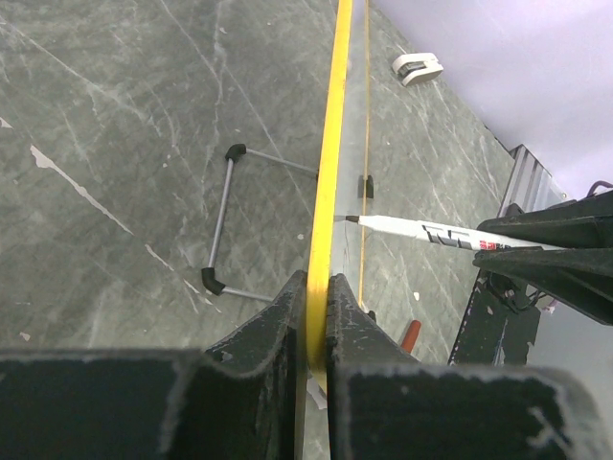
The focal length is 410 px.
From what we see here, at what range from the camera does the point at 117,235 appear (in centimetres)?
33.8

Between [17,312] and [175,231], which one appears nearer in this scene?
[17,312]

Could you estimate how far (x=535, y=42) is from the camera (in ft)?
2.182

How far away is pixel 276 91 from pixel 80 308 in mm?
316

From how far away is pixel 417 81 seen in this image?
0.661m

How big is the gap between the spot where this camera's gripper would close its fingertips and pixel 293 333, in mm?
58

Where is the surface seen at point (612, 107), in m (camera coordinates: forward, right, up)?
(0.663, 0.524, 0.209)

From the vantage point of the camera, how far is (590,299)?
0.630ft

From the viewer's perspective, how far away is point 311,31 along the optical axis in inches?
22.87

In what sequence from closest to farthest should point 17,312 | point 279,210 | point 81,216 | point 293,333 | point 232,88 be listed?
point 293,333, point 17,312, point 81,216, point 279,210, point 232,88

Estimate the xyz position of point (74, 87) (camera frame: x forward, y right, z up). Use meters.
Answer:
(0.369, -0.199, 0.122)

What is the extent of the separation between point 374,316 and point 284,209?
145 millimetres

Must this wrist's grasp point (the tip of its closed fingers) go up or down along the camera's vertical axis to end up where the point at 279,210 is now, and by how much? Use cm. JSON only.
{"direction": "up", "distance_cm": 3.8}

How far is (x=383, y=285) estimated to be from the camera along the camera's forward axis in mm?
460

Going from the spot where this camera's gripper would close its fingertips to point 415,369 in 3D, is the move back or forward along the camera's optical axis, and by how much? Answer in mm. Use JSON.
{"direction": "back", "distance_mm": 116}

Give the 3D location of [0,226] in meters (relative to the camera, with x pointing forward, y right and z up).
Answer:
(0.302, -0.212, 0.002)

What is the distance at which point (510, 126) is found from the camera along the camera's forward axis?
775 millimetres

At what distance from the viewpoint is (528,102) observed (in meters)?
0.731

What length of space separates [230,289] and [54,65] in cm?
24.4

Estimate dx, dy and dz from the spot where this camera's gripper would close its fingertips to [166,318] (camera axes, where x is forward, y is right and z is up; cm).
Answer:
(18.2, -11.5, -5.1)

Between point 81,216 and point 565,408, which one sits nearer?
point 565,408

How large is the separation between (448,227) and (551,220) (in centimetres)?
4.7

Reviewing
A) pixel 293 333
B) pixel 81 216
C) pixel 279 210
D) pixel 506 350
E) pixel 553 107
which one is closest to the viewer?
pixel 293 333

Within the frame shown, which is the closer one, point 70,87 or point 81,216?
point 81,216

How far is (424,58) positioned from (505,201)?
27.3 centimetres

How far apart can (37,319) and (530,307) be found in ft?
1.917

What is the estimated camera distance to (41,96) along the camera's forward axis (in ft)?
1.156
